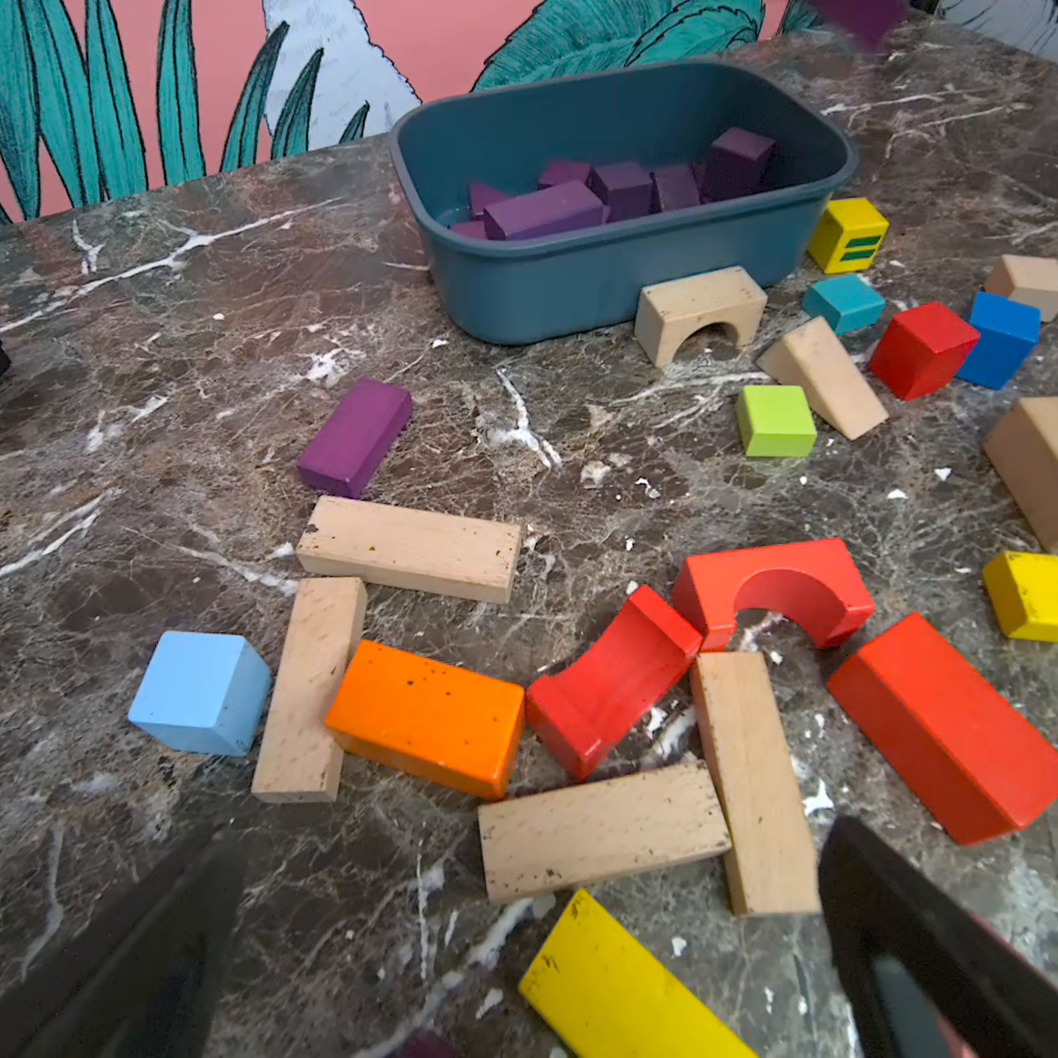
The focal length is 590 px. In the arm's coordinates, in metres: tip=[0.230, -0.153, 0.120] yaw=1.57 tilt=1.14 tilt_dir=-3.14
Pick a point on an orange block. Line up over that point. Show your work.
Orange block: at (428, 719)
Where the gripper would land: (528, 928)
Offset right in the picture ≈ -0.031 m
Offset up in the picture ≈ 0.049 m
Picture right, in the arm's axes = (cos(yaw), sin(yaw)) = (cos(1.57), sin(1.57)) = (0.001, 1.000)
Picture up, in the arm's axes = (-sin(yaw), cos(yaw)) = (-1.000, 0.001)
Move = offset right × picture right + offset up × picture up = -0.031 × (0.001, 1.000) + 0.049 × (-1.000, 0.001) = (-0.049, -0.031) m
New position = tip + move = (0.230, -0.153) + (-0.049, -0.031) = (0.181, -0.184) m
Length of the move = √((-0.049)² + (-0.031)²) = 0.058 m
Lined up already (within 0.02 m)? 0.058 ≥ 0.02, so no
